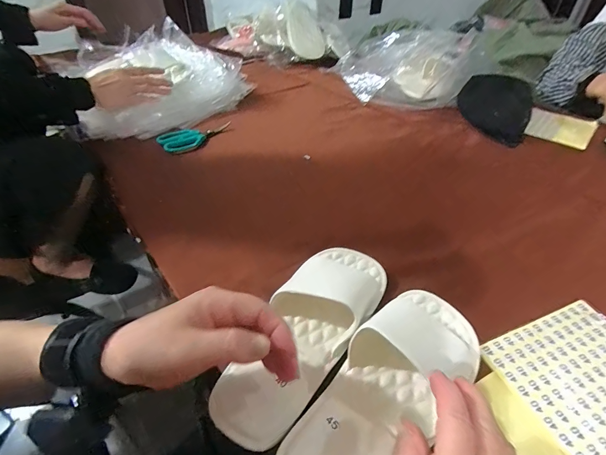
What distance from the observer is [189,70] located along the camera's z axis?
810mm

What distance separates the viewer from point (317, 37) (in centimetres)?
105.2

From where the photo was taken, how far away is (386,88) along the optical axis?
34.17 inches

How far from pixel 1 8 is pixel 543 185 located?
52.64 inches

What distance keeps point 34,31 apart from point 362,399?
4.016 ft

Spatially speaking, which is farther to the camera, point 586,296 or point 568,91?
point 568,91

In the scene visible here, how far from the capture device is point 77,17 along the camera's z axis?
79.2 centimetres

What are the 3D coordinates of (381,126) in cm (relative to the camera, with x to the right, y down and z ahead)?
(17.6, -22.7, 72.7)

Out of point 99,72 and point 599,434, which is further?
point 99,72

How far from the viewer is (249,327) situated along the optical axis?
23.2 cm

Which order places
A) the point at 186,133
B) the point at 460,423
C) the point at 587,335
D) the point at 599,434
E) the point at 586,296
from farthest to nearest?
the point at 186,133, the point at 586,296, the point at 587,335, the point at 599,434, the point at 460,423

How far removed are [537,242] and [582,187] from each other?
19.1 cm

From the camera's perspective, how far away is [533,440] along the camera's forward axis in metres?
0.269

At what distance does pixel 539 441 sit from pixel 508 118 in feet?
1.989

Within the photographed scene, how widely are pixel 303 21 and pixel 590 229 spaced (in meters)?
0.985

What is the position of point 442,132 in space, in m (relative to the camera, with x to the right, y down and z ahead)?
(0.303, -0.207, 0.705)

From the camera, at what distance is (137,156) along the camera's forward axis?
64.0cm

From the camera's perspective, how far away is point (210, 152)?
646 mm

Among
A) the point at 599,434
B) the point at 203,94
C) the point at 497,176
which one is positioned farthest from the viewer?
the point at 203,94

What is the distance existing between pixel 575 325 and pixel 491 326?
0.091 m

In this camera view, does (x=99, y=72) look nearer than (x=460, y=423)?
No

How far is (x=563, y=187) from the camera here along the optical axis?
552 millimetres

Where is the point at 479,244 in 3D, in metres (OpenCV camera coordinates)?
(0.251, 0.024, 0.459)
